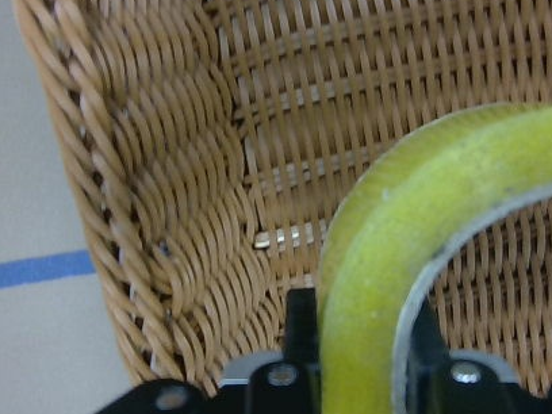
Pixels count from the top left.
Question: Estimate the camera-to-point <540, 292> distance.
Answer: 241 mm

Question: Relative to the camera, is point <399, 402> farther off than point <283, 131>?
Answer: No

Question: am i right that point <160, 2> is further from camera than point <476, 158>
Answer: Yes

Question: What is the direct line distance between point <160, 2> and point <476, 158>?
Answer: 124 mm

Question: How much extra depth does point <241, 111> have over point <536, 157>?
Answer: 111 mm

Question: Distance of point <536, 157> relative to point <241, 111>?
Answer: 129 mm

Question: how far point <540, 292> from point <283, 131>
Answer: 117 mm

